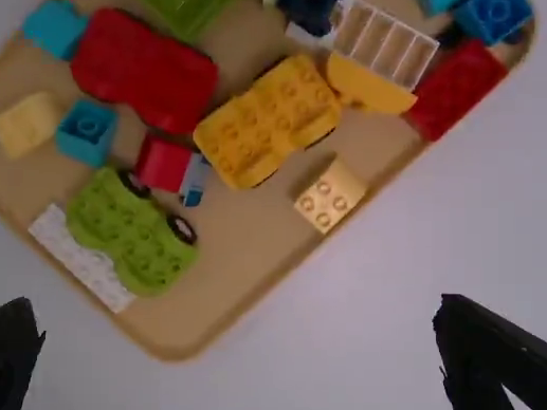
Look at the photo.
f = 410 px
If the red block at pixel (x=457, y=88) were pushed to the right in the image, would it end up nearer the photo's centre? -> no
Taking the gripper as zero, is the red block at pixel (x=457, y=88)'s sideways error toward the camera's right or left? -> right
